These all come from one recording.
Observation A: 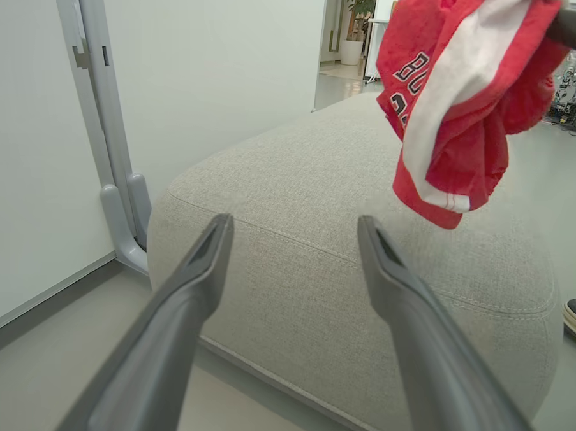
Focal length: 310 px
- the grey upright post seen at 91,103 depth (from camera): 56.1 centimetres
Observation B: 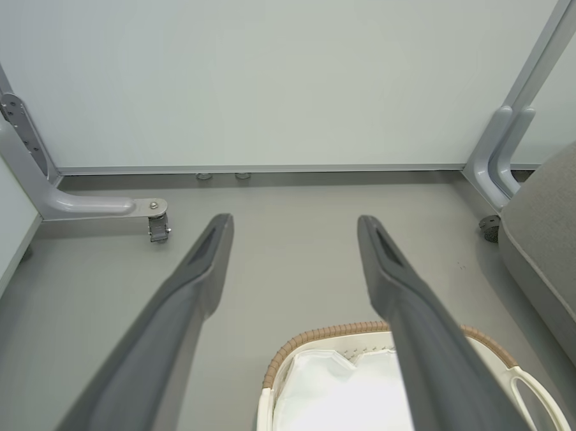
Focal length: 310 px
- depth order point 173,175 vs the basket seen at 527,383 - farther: point 173,175
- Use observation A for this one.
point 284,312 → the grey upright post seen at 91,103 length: 52.4 centimetres
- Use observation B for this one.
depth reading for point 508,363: 35.2 centimetres
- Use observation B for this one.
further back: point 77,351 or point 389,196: point 389,196
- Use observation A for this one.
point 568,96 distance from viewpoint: 231.1 centimetres
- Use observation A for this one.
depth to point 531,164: 169.4 centimetres
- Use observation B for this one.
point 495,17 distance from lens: 52.7 centimetres
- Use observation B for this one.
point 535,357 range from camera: 51.4 centimetres
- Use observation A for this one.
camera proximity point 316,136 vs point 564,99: point 316,136
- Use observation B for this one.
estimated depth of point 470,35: 54.4 centimetres
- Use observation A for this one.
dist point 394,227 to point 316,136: 28.0 centimetres
